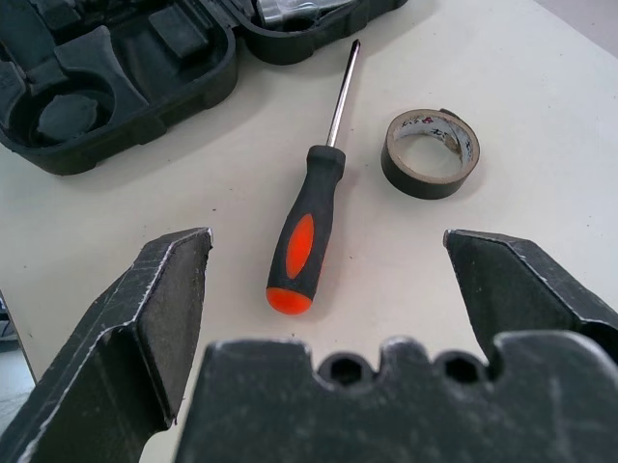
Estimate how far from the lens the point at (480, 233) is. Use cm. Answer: 9.1 centimeters or so.
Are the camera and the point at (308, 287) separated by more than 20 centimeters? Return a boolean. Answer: false
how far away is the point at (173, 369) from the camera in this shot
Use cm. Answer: Around 7.0 centimeters.
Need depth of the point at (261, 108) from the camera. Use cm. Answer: About 23.4 centimeters.
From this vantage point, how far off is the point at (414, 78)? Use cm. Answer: Depth: 23.9 centimeters.
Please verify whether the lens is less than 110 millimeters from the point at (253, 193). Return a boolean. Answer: false
